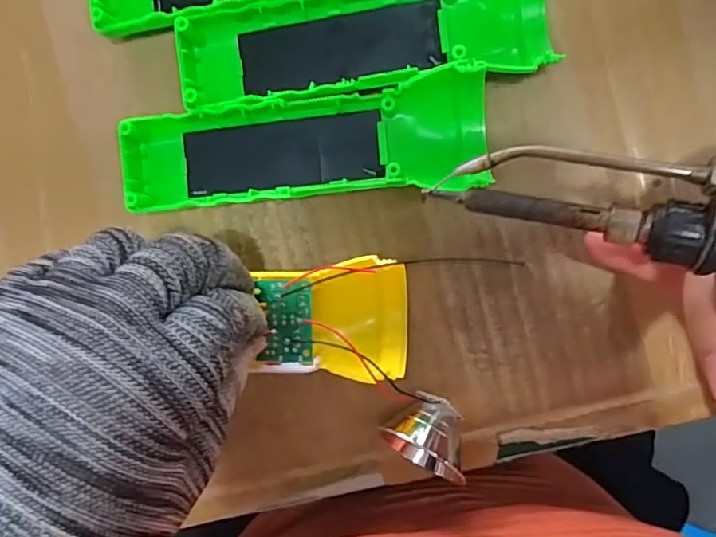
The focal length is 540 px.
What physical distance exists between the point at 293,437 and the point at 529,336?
120 millimetres

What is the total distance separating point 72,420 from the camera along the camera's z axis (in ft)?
0.438

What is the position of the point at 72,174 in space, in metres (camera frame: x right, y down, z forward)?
(-0.138, -0.046, 0.262)

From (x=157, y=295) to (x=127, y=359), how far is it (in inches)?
0.94

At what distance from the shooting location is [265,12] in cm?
23.9

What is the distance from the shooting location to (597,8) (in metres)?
0.245

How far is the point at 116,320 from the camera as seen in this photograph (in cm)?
14.8

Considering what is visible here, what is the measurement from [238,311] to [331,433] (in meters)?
0.101

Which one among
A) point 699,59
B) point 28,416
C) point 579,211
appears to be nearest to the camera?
point 28,416

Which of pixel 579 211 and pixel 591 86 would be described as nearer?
pixel 579 211

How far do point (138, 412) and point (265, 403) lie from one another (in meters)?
0.121

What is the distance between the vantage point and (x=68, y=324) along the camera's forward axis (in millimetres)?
144

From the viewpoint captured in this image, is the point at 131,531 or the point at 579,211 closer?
the point at 131,531

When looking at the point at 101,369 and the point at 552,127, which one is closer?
the point at 101,369

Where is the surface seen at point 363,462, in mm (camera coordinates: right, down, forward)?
(2, 92, 256)

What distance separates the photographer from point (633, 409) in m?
0.248

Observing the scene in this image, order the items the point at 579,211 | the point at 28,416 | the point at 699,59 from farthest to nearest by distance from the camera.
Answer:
the point at 699,59 > the point at 579,211 > the point at 28,416

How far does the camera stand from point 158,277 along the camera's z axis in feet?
0.530

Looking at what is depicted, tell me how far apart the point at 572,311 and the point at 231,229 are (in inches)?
6.43

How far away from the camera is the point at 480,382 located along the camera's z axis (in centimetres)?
25.2

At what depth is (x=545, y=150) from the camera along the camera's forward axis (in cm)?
16.9

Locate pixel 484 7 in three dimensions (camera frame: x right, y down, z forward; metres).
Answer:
(0.056, -0.115, 0.239)

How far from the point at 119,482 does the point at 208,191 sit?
0.478 feet
